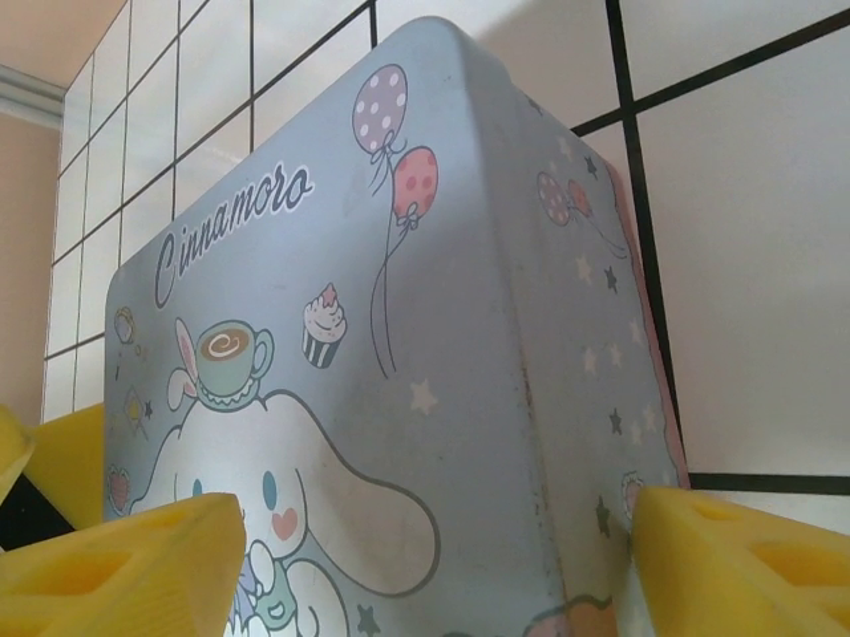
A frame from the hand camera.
the lid at 372,332 along-axis distance ahead of gripper (inches) = 0.6
claw alignment to the lid at 372,332 (inches; positive means right and down) = [-0.5, -1.1]
